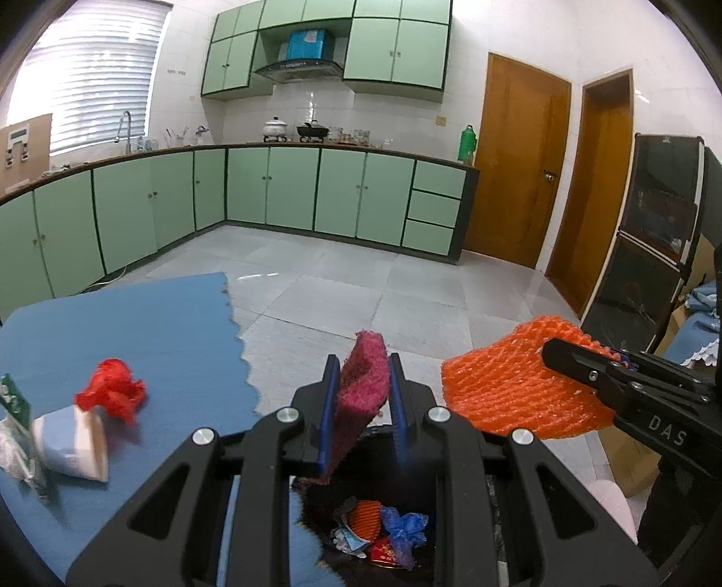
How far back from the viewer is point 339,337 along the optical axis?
112.8cm

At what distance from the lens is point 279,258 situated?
1777 mm

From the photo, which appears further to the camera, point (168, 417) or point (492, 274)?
point (492, 274)

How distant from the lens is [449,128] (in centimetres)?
204.1

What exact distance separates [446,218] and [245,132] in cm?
224.2

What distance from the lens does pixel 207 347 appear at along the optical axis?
10.36 inches

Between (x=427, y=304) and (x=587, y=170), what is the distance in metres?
2.097

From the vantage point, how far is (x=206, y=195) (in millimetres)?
1950

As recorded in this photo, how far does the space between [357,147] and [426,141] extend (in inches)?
29.09

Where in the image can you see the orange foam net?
(510, 398)

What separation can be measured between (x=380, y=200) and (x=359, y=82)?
3.325ft

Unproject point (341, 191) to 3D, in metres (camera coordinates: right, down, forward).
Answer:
(-0.167, -0.794, 1.980)

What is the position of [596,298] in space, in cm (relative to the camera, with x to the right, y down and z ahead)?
(113.8, 0.8, 101.0)

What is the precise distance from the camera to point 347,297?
1.426 metres

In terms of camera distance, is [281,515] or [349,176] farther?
[349,176]

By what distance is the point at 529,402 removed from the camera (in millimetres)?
106

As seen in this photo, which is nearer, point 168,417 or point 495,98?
point 168,417

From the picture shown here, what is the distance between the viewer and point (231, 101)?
2.229 metres

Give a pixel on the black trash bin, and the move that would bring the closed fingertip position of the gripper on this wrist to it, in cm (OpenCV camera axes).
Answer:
(316, 506), offset (-7.5, 29.4, 21.1)
